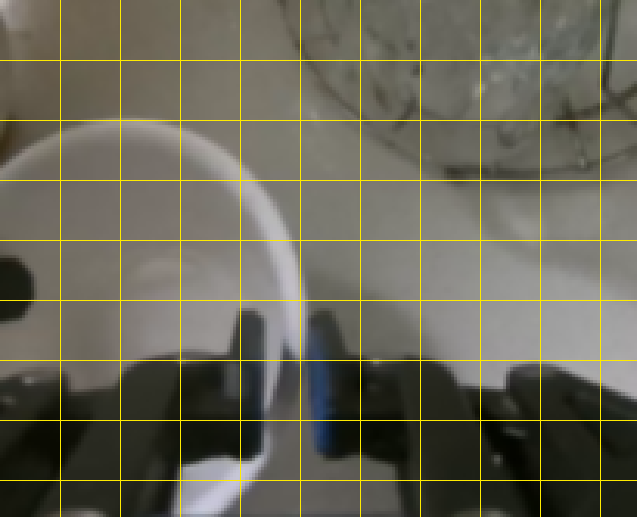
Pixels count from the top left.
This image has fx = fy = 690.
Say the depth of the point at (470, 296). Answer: 204 millimetres.
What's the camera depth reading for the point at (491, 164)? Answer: 212 millimetres.
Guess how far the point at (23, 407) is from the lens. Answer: 81 millimetres.
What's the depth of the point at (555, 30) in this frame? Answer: 146 millimetres.
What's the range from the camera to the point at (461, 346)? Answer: 201 millimetres.
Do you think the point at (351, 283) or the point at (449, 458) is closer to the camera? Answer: The point at (449, 458).
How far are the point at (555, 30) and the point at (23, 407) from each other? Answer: 132 millimetres.
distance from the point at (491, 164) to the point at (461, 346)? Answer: 58 millimetres.
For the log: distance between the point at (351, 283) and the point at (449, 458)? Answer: 141 millimetres.
